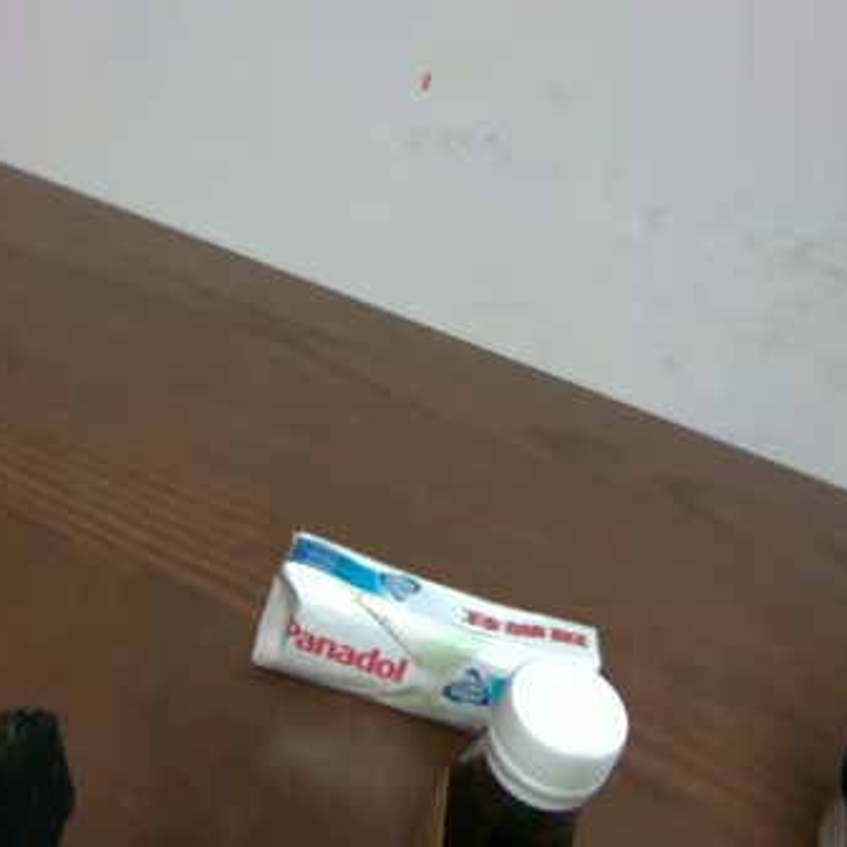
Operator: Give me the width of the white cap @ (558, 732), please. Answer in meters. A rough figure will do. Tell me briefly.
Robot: The width across the white cap @ (558, 732) works out to 0.03 m.
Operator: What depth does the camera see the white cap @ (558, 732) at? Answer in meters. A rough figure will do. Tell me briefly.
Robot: The depth of the white cap @ (558, 732) is 0.18 m.
